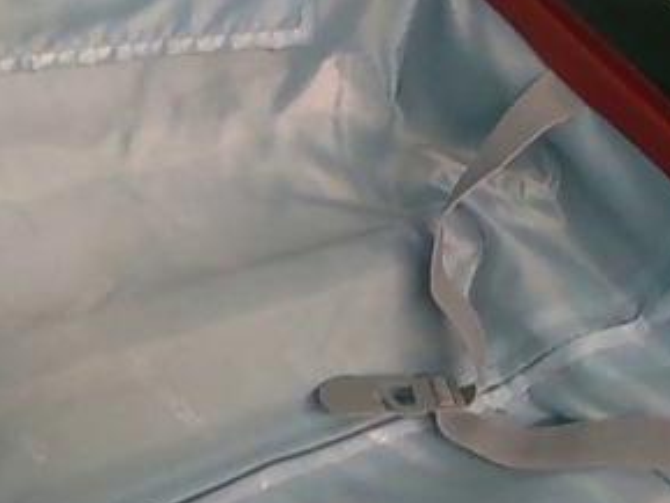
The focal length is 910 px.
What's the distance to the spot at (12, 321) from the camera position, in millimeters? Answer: about 374 mm
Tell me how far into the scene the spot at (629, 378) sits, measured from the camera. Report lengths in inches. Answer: about 15.1 in
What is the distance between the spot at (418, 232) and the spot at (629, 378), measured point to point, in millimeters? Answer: about 114 mm
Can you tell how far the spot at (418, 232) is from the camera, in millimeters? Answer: about 436 mm
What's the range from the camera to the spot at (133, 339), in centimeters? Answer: about 38.1 cm
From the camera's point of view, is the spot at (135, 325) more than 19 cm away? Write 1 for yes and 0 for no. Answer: 1
